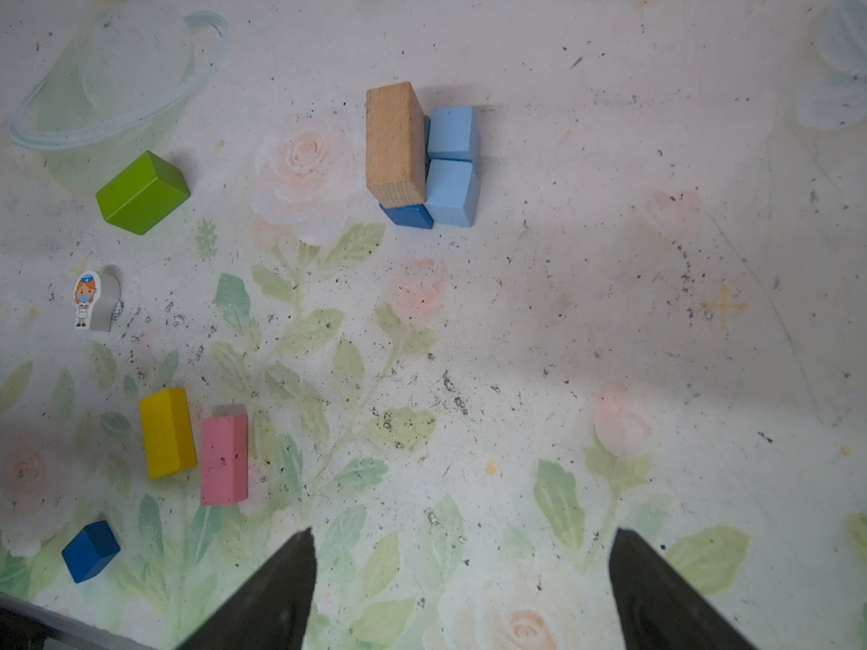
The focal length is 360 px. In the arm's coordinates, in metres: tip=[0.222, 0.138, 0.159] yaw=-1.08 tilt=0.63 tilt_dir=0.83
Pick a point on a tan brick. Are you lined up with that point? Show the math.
Tan brick: at (395, 129)
Where the gripper would land, going straight down: (513, 452)
Gap right in the picture ≈ -0.063 m
Gap up in the picture ≈ 0.184 m
Picture right, in the arm's axes = (cos(yaw), sin(yaw)) = (cos(-1.08), sin(-1.08)) = (0.471, -0.882)
Picture up, in the arm's axes = (-sin(yaw), cos(yaw)) = (0.882, 0.471)
Move = gap right × picture right + gap up × picture up = -0.063 × (0.471, -0.882) + 0.184 × (0.882, 0.471) = (0.133, 0.142) m
Target = tip + move = (0.222, 0.138) + (0.133, 0.142) = (0.355, 0.280) m
Distance to move = √(0.133² + 0.142²) = 0.195 m
Lined up (within 0.02 m)? 0.195 ≥ 0.02, so no
